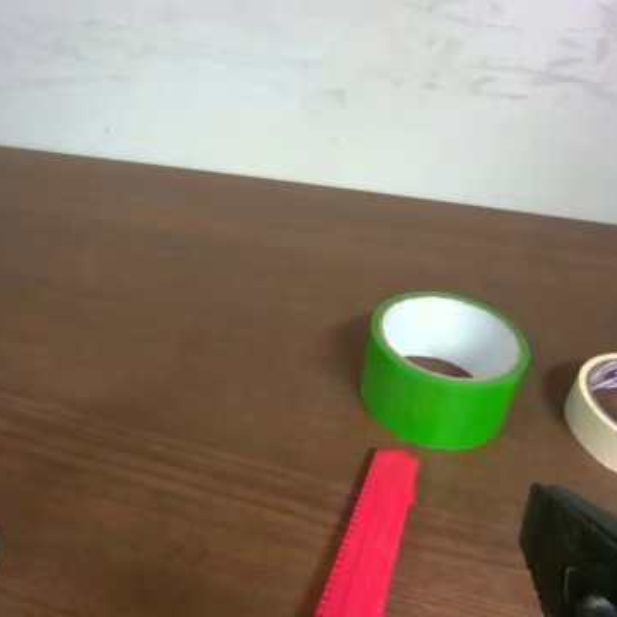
- Turn the photo upside down with a half-turn. Is the white tape roll at [616, 374] then to the right or left of the green tape roll at [441, 410]?
(1) left
(2) right
- (1) left
- Setting something down next to the white tape roll at [616, 374] but not between the white tape roll at [616, 374] and the green tape roll at [441, 410], which side of the white tape roll at [616, 374] should it go, left or right?
(1) left
(2) right
- (2) right
